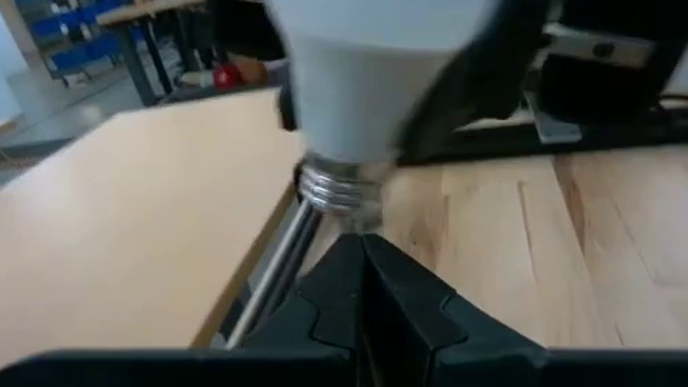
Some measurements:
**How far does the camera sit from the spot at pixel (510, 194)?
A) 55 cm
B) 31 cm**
A

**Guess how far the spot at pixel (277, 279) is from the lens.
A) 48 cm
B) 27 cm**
A

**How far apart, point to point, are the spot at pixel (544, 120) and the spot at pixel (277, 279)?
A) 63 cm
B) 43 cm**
B

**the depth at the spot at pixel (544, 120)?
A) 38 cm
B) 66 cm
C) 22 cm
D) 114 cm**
B

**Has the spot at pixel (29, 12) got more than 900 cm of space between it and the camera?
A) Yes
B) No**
B

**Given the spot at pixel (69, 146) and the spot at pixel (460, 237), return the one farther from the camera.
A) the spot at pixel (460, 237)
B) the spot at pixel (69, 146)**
B

